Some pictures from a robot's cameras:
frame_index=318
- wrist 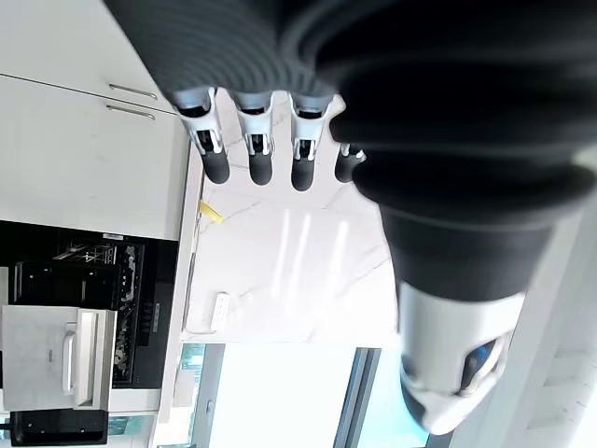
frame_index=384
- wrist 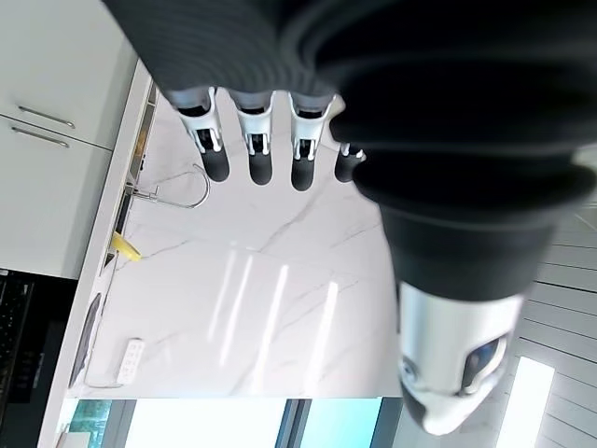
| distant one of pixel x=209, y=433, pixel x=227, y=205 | pixel x=209, y=433 |
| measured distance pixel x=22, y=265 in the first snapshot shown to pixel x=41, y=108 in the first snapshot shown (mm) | 412 |
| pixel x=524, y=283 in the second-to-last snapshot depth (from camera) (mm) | 65 |
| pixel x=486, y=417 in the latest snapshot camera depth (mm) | 1604 |
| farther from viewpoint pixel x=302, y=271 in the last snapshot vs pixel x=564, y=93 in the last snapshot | pixel x=302, y=271 in the last snapshot |
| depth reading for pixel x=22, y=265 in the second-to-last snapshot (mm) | 629 |
